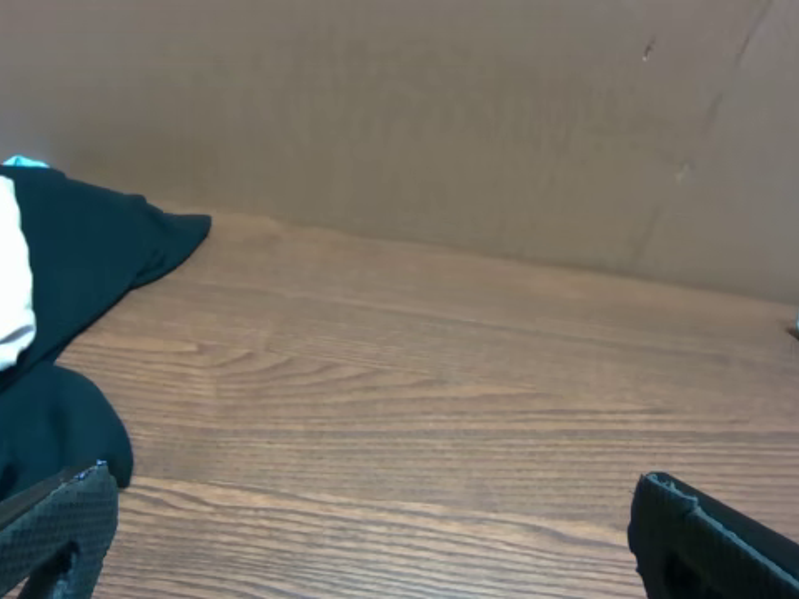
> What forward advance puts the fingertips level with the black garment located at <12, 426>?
15.4 cm or so.
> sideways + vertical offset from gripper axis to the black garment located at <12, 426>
To center the black garment located at <12, 426> on the tool axis, the gripper moves 19.3 cm to the left and 11.2 cm down.
